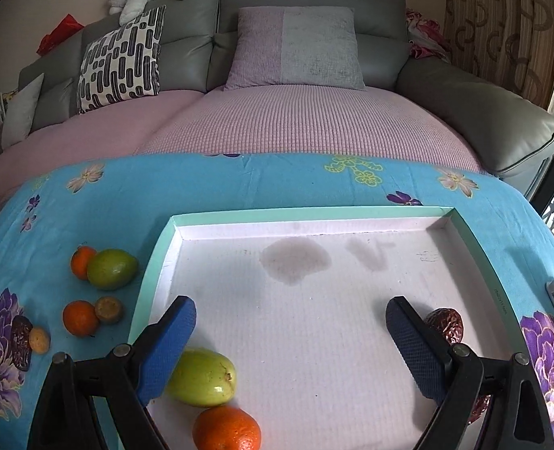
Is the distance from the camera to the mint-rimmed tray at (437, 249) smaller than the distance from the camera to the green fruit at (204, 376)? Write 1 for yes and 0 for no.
0
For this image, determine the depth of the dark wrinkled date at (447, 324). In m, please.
0.128 meters.
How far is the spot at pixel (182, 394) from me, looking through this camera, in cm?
10.6 centimeters.
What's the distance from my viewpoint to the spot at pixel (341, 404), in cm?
12.3 centimeters.
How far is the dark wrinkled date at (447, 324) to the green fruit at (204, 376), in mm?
156 millimeters.
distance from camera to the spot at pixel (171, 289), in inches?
7.4 inches.
